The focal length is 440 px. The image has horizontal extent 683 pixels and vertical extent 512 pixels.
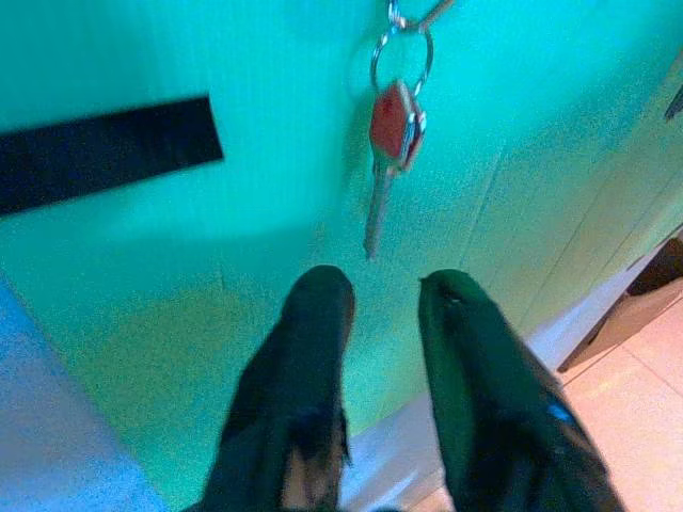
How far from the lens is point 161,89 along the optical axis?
0.079m

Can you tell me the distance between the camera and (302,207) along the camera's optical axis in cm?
11.4

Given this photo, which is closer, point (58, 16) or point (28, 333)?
point (58, 16)

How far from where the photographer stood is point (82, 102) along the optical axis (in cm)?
7.3

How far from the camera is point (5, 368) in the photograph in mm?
98

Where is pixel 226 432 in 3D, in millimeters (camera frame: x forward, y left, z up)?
(69, 19, -28)

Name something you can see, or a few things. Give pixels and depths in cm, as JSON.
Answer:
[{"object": "red-headed keys", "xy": [390, 123], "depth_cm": 10.0}]

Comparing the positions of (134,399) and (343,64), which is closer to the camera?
(343,64)

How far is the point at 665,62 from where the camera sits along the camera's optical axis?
0.616 ft

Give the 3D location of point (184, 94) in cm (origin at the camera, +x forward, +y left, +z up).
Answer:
(8.2, 3.1, 3.0)

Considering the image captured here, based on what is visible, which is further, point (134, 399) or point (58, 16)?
point (134, 399)

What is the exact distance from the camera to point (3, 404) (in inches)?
4.12

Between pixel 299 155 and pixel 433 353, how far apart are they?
0.179 ft

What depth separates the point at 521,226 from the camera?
0.687ft

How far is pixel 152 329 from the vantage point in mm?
114

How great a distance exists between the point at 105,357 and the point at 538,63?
150 millimetres

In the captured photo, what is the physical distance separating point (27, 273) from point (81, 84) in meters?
0.040

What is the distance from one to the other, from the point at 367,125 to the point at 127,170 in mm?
56
